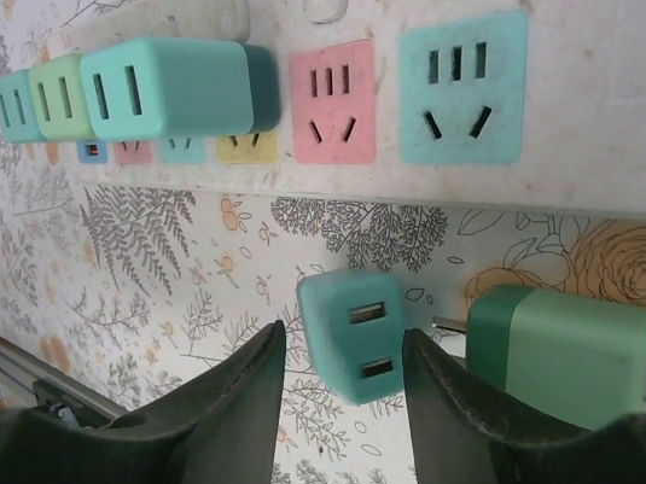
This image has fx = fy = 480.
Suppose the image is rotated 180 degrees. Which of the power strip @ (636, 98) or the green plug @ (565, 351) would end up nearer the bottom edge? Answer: the power strip
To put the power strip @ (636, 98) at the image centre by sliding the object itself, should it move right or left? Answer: left
